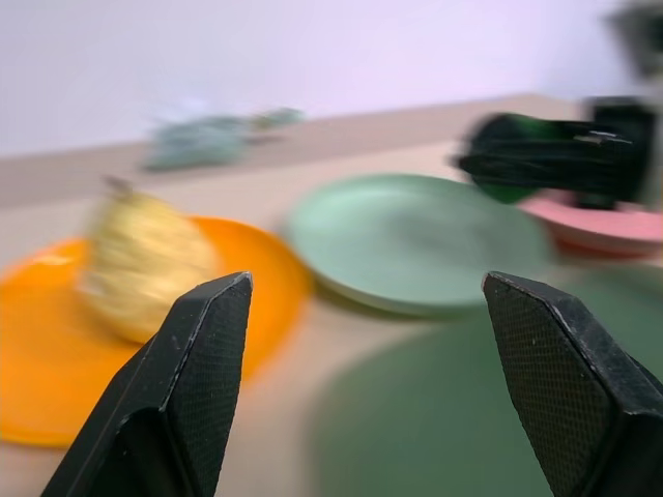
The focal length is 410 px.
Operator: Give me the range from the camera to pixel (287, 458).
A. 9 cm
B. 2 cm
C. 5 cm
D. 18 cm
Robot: D
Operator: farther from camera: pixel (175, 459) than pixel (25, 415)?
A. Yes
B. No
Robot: B
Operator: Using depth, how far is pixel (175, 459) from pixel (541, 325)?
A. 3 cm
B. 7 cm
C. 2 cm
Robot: B
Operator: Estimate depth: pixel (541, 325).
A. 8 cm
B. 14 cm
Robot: A
